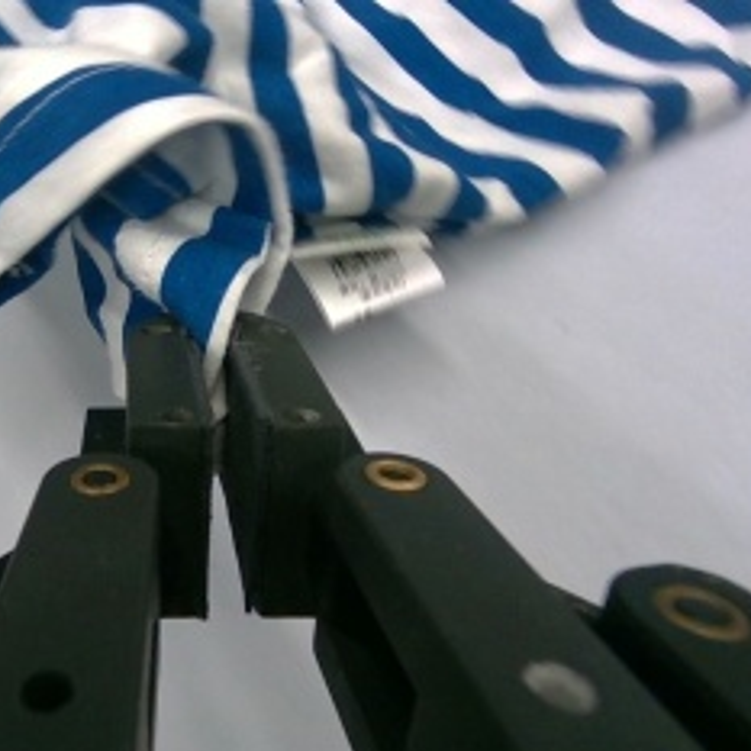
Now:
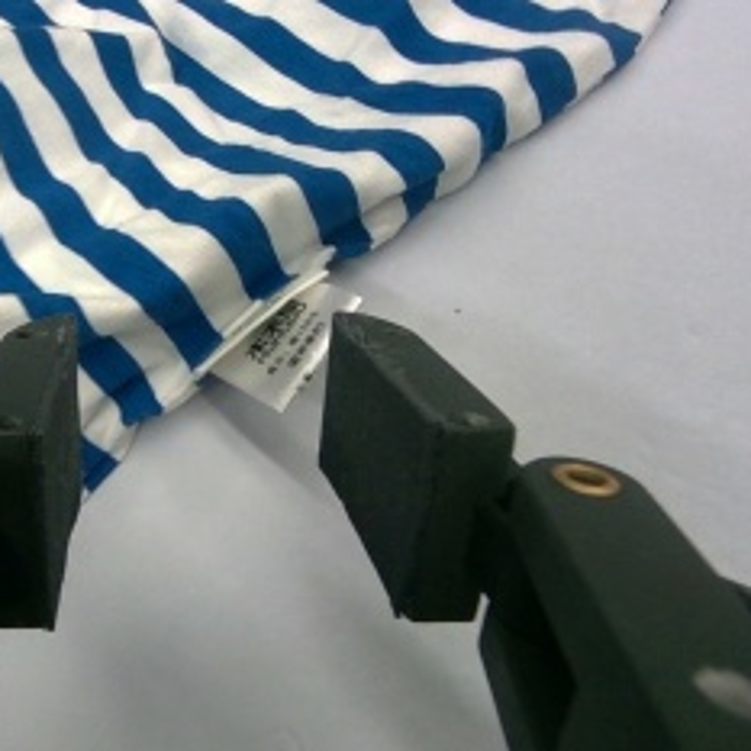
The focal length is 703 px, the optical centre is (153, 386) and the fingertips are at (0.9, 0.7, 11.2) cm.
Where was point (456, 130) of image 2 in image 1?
[575, 163]
